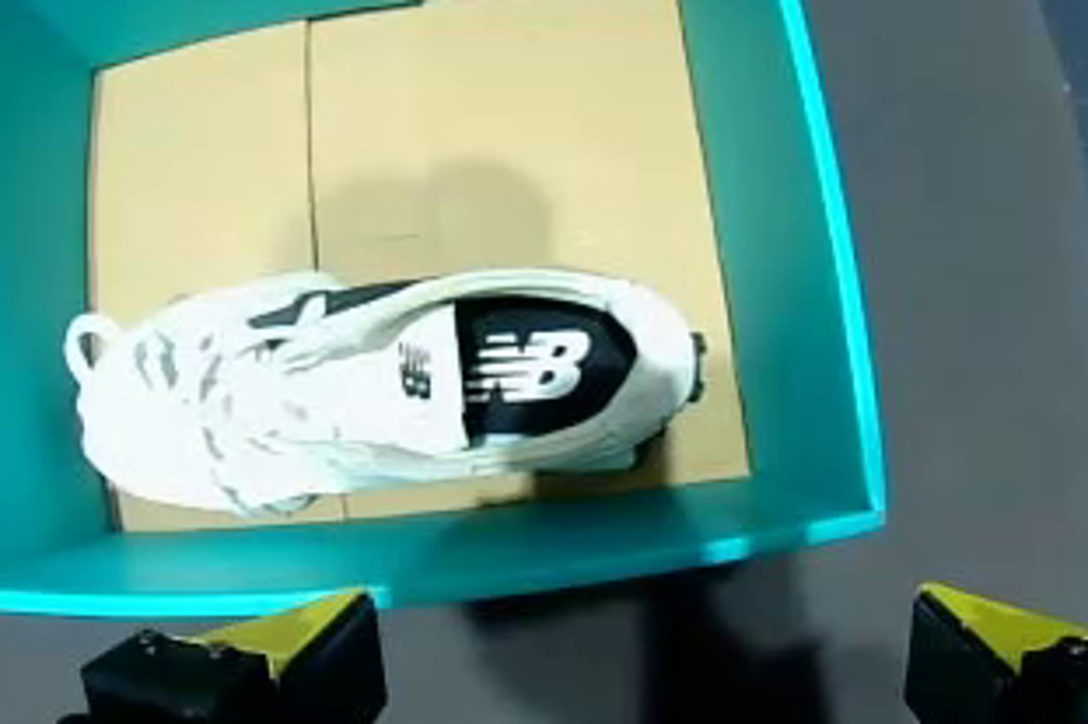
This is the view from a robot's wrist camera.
Operator: Is the shoe located at [285, 389]'s width under 53 mm? Answer yes or no.
Robot: no
Operator: What's farther from the viewpoint: the shoe located at [285, 389] or the black insole located at [540, 362]?
Robot: the black insole
Operator: How far are the shoe located at [285, 389] and the black insole located at [540, 362] from each other? Roughly is fine.
Robot: 108 mm
